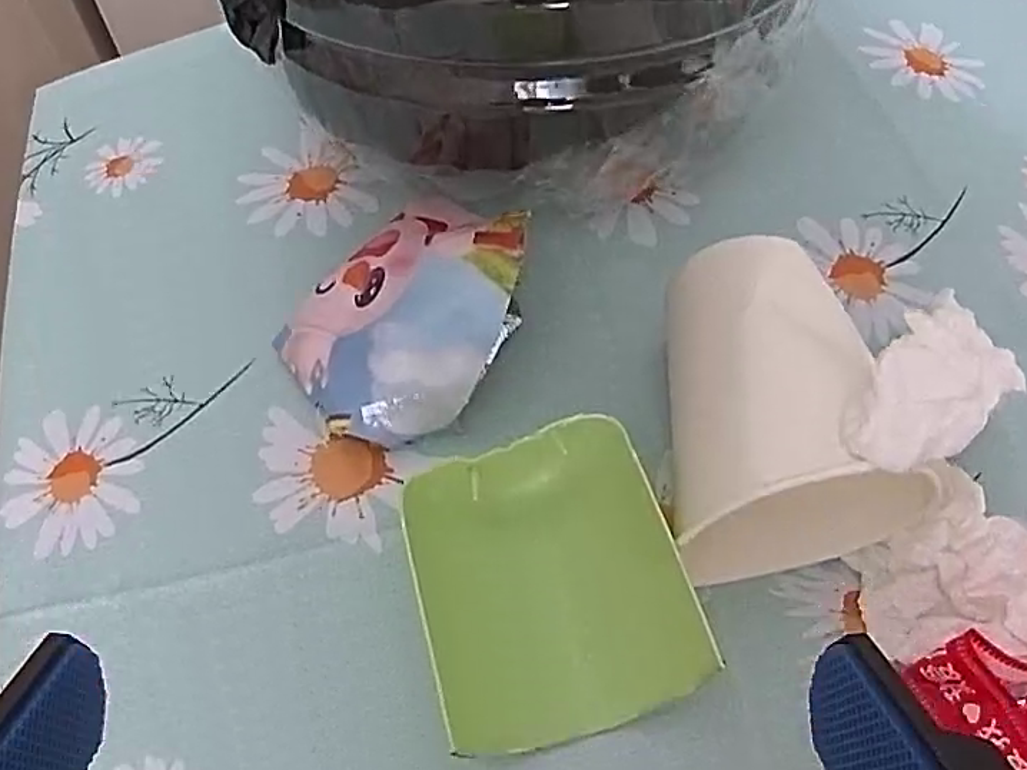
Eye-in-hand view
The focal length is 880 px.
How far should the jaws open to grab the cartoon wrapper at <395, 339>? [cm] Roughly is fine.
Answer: Just about 8cm.
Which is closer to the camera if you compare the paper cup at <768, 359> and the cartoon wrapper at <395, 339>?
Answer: It looks like the paper cup is nearer.
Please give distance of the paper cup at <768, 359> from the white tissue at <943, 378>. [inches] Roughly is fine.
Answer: I get 2in.
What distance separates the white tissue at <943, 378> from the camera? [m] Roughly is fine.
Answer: About 0.21m.
